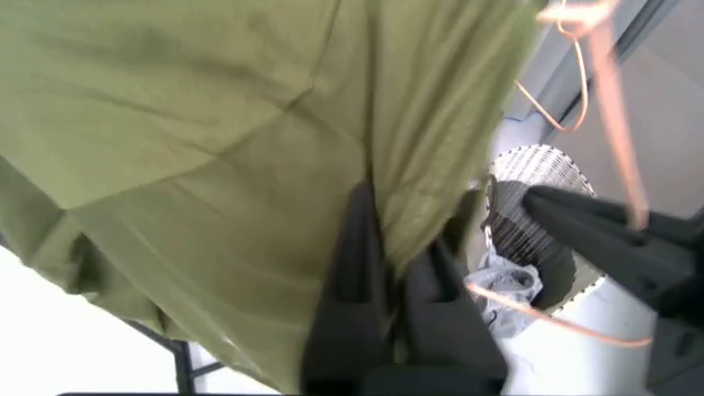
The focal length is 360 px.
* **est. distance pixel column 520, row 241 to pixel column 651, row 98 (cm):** 68.5
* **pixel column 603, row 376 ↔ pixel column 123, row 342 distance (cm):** 147.0
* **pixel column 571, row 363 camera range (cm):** 113.3
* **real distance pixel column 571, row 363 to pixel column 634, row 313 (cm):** 34.2
